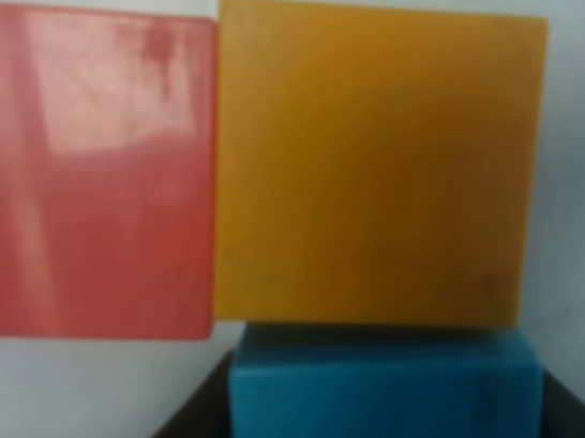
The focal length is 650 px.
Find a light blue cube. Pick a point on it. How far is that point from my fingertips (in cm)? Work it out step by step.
Where the fingertips would meet: pixel (358, 377), depth ≈ 12.0 cm
Light blue cube: pixel (385, 406), depth ≈ 9.1 cm
Ahead = object depth − fingertip depth = 9.1 − 12.0 = -2.9 cm
Right of the fingertips ≈ 0.3 cm
Down from the fingertips ≈ -0.3 cm
Straight-line distance = √(ahead² + right² + down²) = √((-2.9)² + 0.3² + (-0.3)²) = 2.9 cm
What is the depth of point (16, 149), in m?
0.077
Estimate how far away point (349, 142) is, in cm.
8.0
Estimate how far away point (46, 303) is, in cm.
8.1
